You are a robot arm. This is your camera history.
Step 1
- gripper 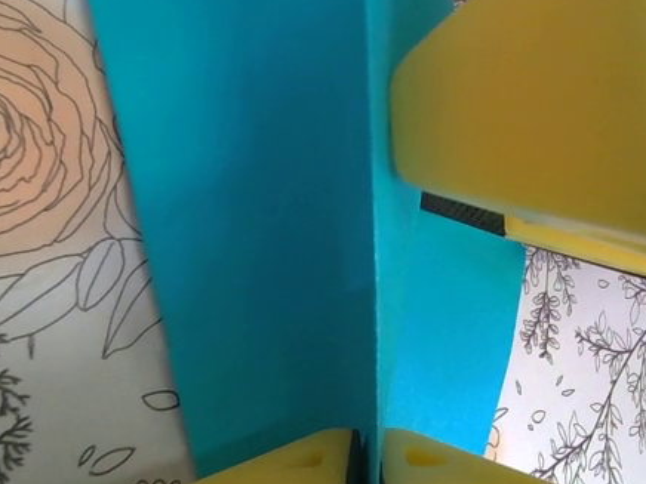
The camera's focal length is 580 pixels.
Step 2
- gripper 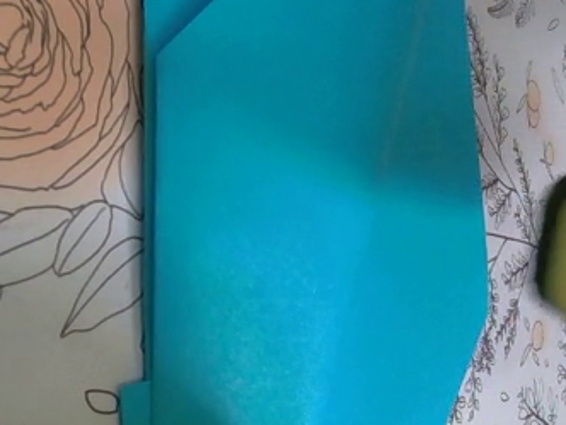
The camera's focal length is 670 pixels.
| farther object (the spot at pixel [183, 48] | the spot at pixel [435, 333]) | The spot at pixel [435, 333] |
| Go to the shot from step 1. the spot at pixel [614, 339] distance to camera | 16.0 centimeters |
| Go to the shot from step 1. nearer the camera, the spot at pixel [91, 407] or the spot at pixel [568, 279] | The spot at pixel [91, 407] |
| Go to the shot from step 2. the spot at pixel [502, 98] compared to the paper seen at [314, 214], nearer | The paper seen at [314, 214] |
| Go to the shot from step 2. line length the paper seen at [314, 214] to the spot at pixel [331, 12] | 3.2 centimeters |
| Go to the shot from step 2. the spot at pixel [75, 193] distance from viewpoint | 8.0 centimeters |
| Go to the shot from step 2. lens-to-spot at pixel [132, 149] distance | 8.6 centimeters |
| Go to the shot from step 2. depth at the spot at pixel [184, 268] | 8.9 centimeters |
